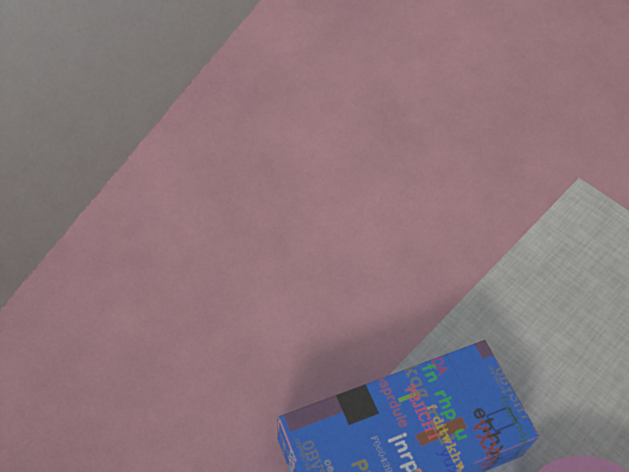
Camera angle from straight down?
33 degrees
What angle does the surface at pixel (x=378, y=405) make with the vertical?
90 degrees
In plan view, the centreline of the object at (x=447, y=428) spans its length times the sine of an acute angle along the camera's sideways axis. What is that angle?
65 degrees
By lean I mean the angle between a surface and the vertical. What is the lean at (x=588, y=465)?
90 degrees
